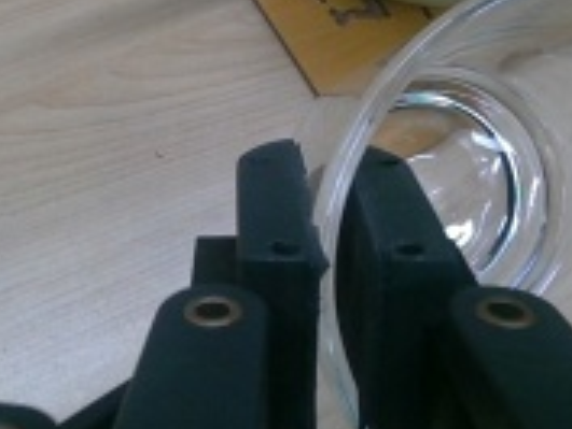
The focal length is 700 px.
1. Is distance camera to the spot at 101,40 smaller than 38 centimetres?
Yes.
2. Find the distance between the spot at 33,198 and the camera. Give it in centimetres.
Estimated at 23.4 centimetres.
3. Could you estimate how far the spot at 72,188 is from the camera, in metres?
Roughly 0.237 metres.
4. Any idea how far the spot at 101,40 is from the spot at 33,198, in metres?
About 0.067 metres.
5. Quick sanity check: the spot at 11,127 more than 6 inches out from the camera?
Yes.
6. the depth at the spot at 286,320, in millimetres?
Its depth is about 82 millimetres.
